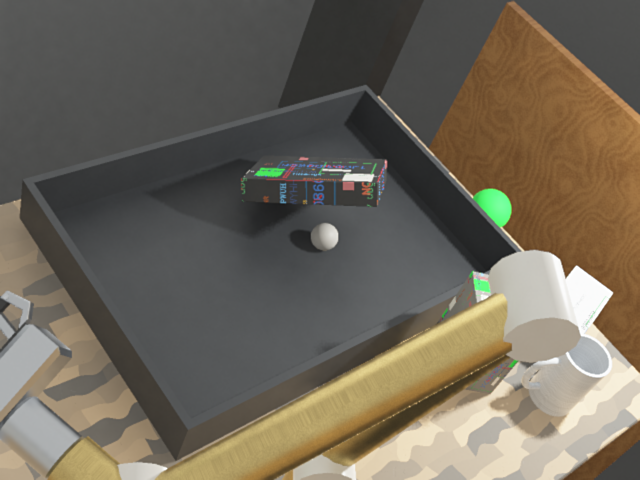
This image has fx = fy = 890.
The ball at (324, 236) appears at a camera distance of 128 centimetres.
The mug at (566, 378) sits 118 centimetres from the camera.
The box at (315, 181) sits 121 centimetres from the camera.
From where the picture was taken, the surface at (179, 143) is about 126 centimetres away.
